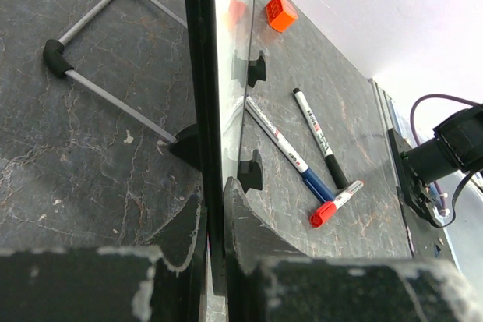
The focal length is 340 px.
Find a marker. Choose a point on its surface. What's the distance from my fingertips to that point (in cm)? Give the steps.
Where the fingertips would meet: pixel (216, 185), depth ≈ 14.9 cm
Marker: pixel (340, 181), depth ≈ 37.9 cm
Forward = object depth - fingertip depth = 37.9 - 14.9 = 23.0 cm
Right of the fingertips ≈ 13.6 cm
Down from the fingertips ≈ 2.3 cm
Distance = √(forward² + right² + down²) = √(23.0² + 13.6² + 2.3²) = 26.8 cm
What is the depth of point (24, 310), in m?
0.031
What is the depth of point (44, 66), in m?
0.207
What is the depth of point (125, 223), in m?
0.187
